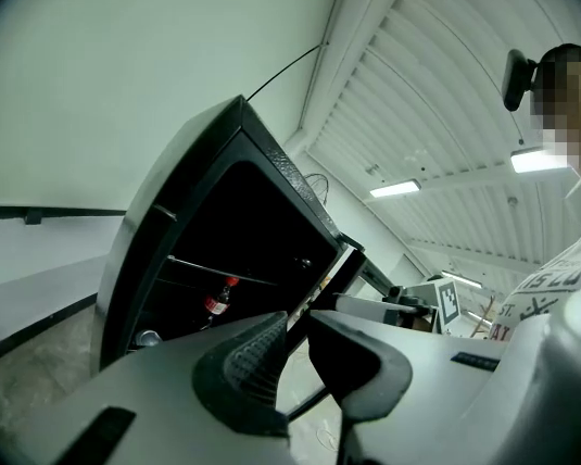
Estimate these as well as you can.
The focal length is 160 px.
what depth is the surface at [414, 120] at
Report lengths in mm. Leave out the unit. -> 1351
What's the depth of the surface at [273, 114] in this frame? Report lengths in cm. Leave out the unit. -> 148.7
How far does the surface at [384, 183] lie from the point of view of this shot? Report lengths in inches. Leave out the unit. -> 107.5
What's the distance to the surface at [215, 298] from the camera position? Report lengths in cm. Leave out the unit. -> 31.3
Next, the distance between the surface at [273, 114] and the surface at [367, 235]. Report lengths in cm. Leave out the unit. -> 328.1
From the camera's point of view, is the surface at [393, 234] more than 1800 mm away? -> Yes
